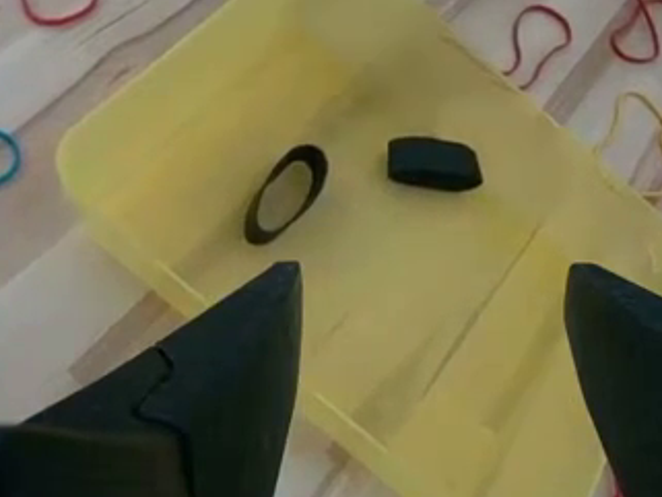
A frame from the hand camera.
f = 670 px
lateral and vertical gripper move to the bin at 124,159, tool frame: left by 5 inches and down by 2 inches
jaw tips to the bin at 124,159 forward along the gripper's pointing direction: 8 inches
